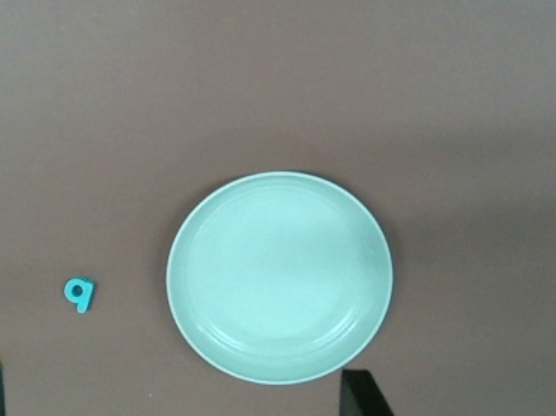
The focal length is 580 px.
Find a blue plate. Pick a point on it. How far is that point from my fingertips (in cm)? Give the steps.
Where the fingertips would meet: at (177, 382), depth: about 16.4 cm
Blue plate: at (279, 278), depth: about 52.7 cm
Forward = object depth - fingertip depth = 52.7 - 16.4 = 36.3 cm
Right of the fingertips: about 6.9 cm
Down from the fingertips: about 3.7 cm
Straight-line distance = sqrt(forward^2 + right^2 + down^2) = sqrt(36.3^2 + 6.9^2 + 3.7^2) = 37.1 cm
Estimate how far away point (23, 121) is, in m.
0.508
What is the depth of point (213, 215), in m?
0.512
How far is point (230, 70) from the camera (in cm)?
49.4
